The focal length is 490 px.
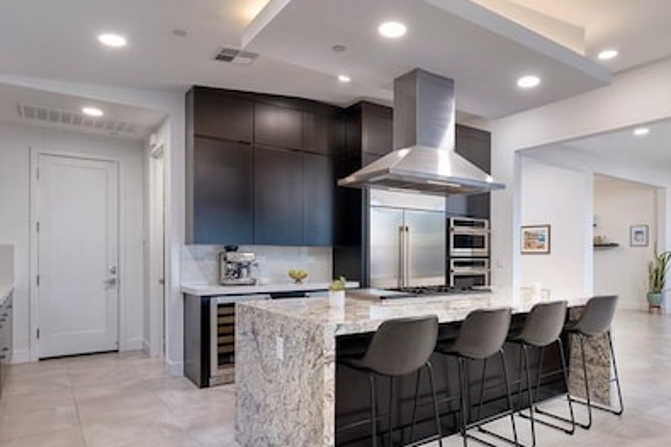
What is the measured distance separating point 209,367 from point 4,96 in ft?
10.3

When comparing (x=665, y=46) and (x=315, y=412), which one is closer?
(x=315, y=412)

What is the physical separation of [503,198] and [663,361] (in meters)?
2.63

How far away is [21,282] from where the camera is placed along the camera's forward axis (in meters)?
5.69

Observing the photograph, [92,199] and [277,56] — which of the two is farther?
[92,199]

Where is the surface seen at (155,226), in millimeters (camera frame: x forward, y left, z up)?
(5812, 2004, -63)

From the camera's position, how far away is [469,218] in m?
6.01

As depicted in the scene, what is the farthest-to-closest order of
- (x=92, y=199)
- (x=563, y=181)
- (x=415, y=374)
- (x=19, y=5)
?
1. (x=563, y=181)
2. (x=92, y=199)
3. (x=19, y=5)
4. (x=415, y=374)

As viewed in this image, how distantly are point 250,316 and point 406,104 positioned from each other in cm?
191

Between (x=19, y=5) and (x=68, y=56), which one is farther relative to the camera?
(x=68, y=56)

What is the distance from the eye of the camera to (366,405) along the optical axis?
2.73 meters

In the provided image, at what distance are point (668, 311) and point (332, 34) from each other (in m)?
9.11

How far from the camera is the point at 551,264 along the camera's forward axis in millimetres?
7691

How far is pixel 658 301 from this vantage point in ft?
28.2

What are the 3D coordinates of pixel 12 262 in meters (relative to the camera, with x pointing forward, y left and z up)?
(5.63, 3.41, -0.45)

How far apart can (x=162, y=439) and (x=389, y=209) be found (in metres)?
3.13

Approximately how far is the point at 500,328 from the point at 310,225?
3.08 m

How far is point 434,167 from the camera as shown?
3371 mm

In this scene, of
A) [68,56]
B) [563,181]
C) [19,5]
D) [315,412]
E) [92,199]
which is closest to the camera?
[315,412]

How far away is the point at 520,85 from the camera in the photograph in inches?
150

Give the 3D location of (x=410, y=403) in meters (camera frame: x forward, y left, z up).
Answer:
(2.89, -0.47, -1.12)

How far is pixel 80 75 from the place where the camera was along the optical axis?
15.5 ft

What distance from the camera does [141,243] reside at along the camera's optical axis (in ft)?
20.9
